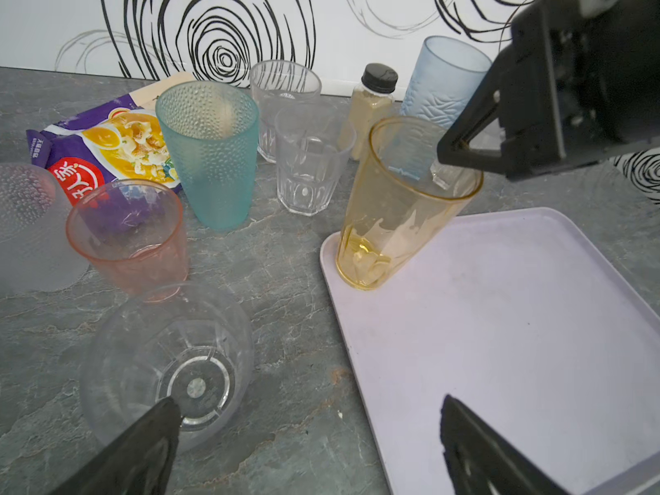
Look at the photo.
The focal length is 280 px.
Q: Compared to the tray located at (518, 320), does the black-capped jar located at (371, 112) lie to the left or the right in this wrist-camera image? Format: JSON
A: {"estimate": "left"}
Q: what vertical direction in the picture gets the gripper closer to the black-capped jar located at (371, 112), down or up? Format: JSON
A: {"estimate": "up"}
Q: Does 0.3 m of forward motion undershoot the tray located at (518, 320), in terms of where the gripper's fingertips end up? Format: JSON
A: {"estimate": false}
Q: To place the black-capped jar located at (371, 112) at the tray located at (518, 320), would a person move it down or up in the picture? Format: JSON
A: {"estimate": "down"}
